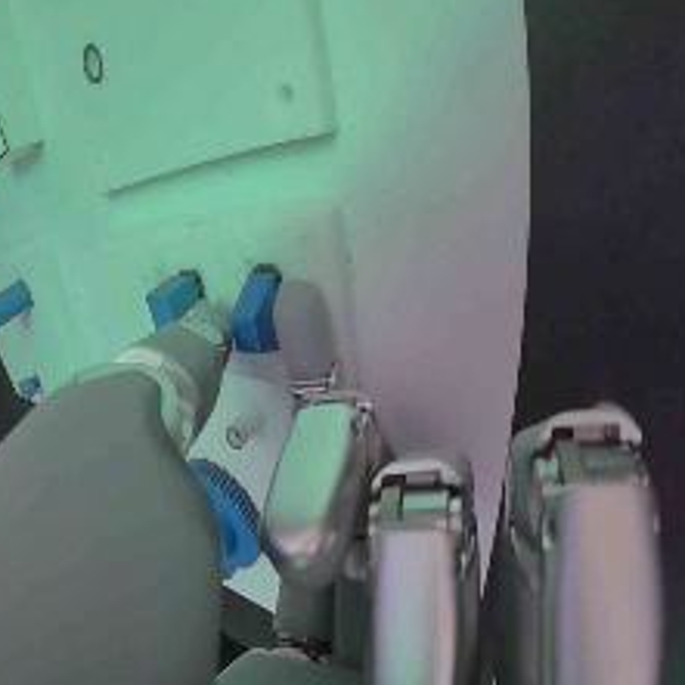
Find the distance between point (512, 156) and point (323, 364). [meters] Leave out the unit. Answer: 0.074
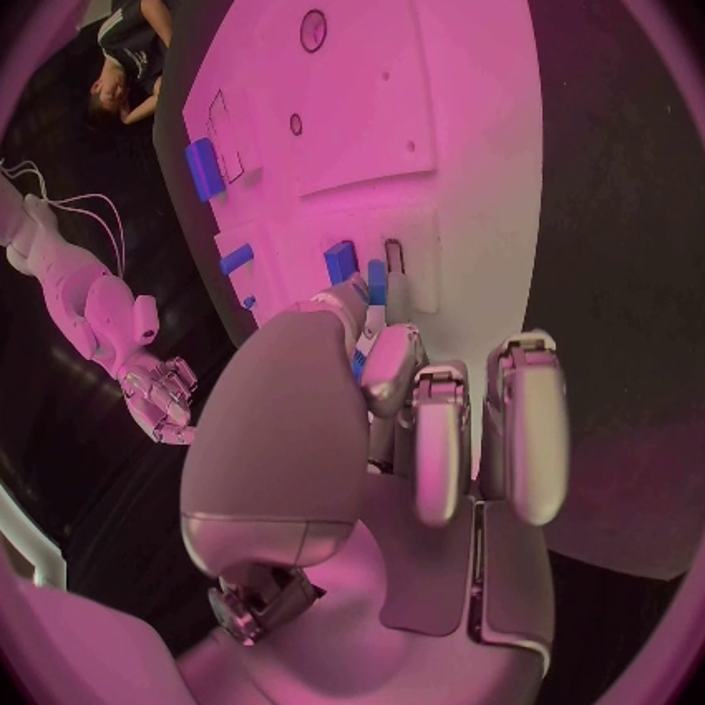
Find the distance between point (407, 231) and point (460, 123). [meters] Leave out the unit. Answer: 0.055
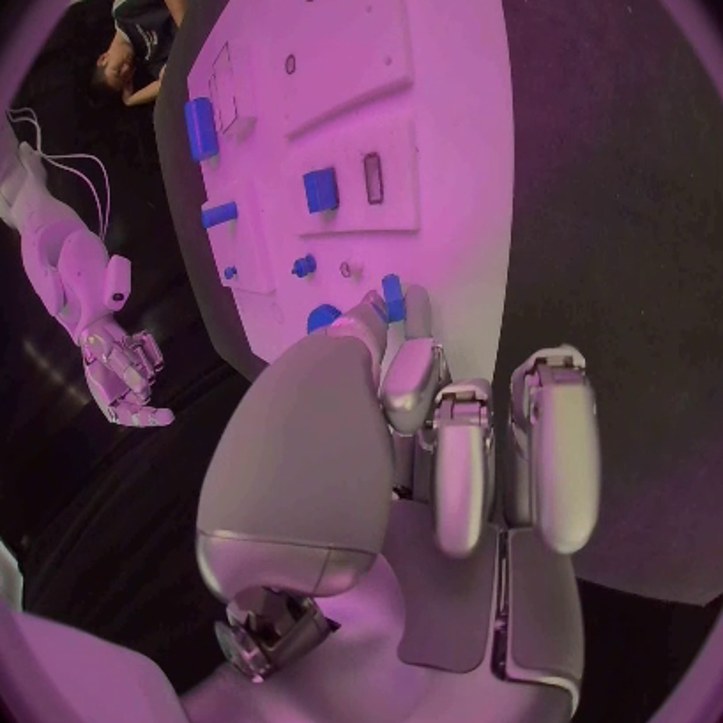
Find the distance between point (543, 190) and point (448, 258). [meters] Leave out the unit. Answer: 0.064
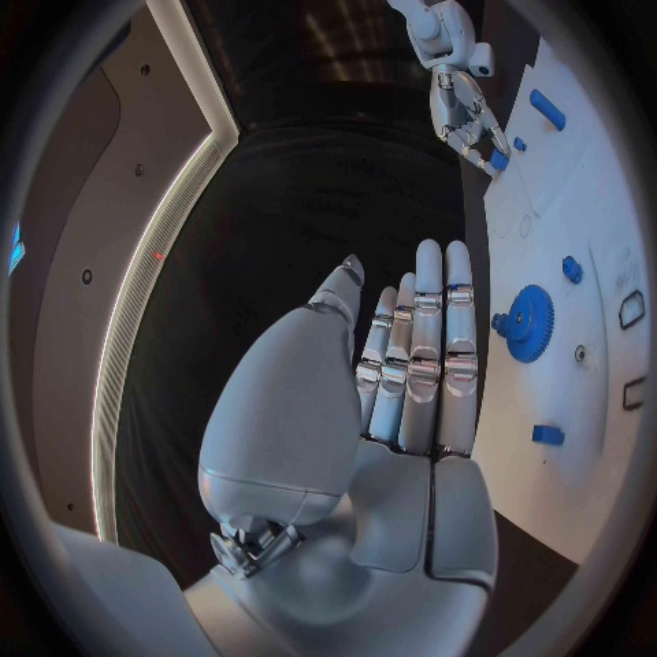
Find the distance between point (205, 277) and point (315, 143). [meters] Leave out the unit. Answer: 0.830
